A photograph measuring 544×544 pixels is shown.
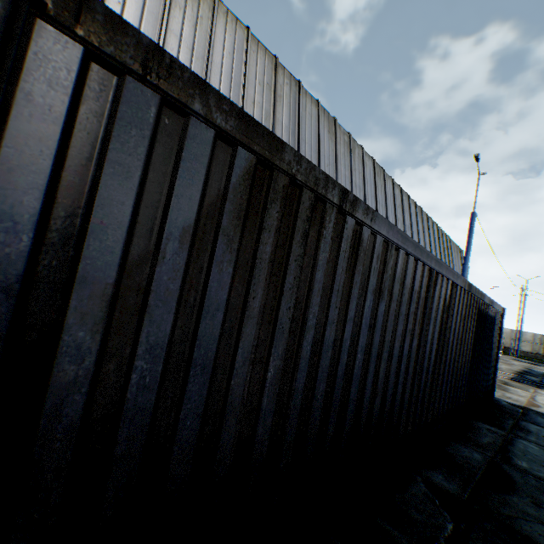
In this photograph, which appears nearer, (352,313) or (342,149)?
(352,313)

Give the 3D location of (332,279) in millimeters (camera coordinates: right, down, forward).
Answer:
(520, 62, 2328)

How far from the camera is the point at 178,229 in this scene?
1.37m

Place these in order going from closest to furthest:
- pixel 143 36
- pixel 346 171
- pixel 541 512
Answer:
pixel 143 36, pixel 541 512, pixel 346 171

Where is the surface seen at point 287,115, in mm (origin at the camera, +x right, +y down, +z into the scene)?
(645, -6432, 11156)

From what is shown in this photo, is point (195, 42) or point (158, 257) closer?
point (158, 257)

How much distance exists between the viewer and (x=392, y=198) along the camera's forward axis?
18.4 meters

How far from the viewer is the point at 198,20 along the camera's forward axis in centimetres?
848

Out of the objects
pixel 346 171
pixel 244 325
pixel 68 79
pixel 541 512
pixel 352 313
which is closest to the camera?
pixel 68 79

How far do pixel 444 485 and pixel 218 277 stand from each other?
4259mm

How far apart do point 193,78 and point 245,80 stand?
9.99 metres

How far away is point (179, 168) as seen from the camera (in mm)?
1345

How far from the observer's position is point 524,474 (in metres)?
4.27

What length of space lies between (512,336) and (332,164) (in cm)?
4535

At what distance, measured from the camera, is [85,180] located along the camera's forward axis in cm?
111

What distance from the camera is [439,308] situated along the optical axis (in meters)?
4.35

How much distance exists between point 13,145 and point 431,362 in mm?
5147

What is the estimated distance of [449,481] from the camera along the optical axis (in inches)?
144

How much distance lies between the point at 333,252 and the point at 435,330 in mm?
3088

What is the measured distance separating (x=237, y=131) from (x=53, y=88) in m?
0.82

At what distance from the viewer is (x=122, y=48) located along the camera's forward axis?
1129mm

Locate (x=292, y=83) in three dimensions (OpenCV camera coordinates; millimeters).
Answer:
(901, -8144, 11766)

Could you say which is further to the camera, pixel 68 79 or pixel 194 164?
pixel 194 164
